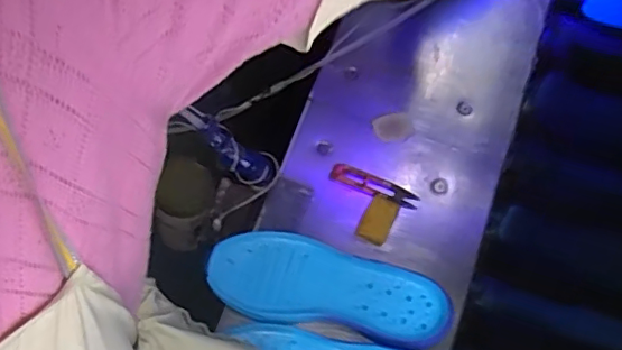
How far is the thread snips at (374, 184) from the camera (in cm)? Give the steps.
Endpoints: (333, 166), (419, 201)
Real size ≈ 10.4 cm
Size in pixels = √((419 − 333)² + (201 − 166)²) = 93 px
Focal length ≈ 630 px
Distance from the camera = focal length × real size ÷ size in pixels = 630 × 10.4 ÷ 93 = 70.5 cm
